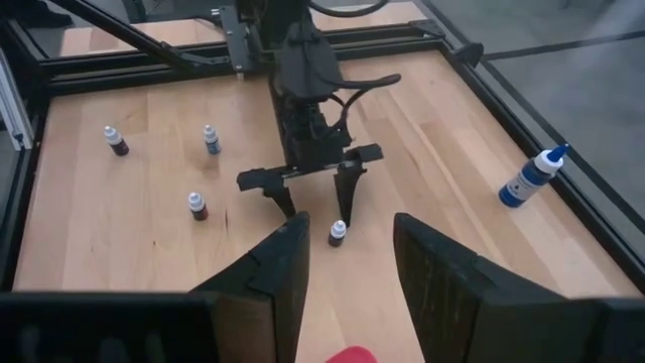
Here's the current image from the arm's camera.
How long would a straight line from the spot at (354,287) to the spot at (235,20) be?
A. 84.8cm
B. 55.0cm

B

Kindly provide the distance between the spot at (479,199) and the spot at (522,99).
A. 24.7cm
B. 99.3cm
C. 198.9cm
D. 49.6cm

C

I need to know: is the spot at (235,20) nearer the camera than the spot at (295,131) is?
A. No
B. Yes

A

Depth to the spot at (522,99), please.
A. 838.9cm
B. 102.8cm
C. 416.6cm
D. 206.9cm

D

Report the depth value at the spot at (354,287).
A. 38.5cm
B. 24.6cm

A

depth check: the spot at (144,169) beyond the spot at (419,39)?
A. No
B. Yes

A

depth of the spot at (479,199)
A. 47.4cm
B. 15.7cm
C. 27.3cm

A

